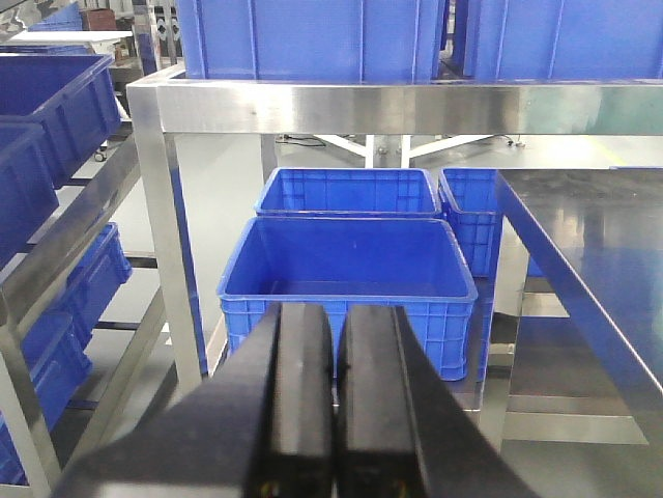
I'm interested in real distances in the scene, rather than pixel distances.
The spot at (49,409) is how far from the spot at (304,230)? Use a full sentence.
A string stretched from the spot at (304,230) to the spot at (49,409) would measure 59.5 cm.
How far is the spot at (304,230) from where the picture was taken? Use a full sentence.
The spot at (304,230) has a depth from the camera of 107.8 cm.
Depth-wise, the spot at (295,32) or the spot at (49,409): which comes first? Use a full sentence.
In the comparison between the spot at (295,32) and the spot at (49,409), the closer to the camera is the spot at (295,32).
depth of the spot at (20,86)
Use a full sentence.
The distance from the camera to the spot at (20,86) comes out to 128.4 cm.
